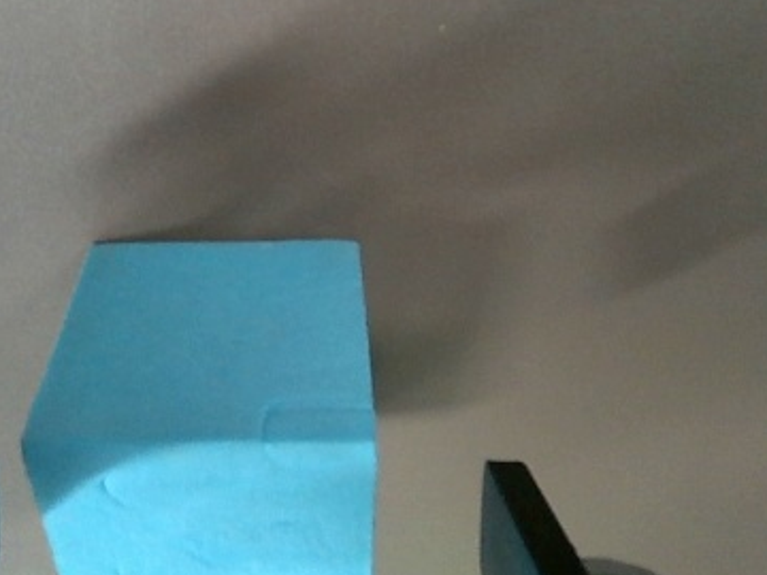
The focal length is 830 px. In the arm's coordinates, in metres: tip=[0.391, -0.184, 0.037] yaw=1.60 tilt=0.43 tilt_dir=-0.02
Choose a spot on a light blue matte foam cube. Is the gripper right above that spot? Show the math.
Light blue matte foam cube: at (197, 446)
Spot straight below the gripper: (240, 502)
Offset right in the image ≈ -0.005 m
Offset up in the image ≈ 0.031 m
Image right, in the arm's axes = (cos(yaw), sin(yaw)) = (cos(1.60), sin(1.60)) = (-0.029, 1.000)
Image up, in the arm's axes = (-sin(yaw), cos(yaw)) = (-1.000, -0.029)
Move = offset right * image right + offset up * image up = -0.005 * (-0.029, 1.000) + 0.031 * (-1.000, -0.029) = (-0.031, -0.006) m
Goal = tip + move = (0.391, -0.184) + (-0.031, -0.006) = (0.360, -0.190) m
Length of the move = sqrt((-0.031)^2 + (-0.006)^2) = 0.032 m
Lined up (within 0.02 m)? 0.032 >= 0.02, so no
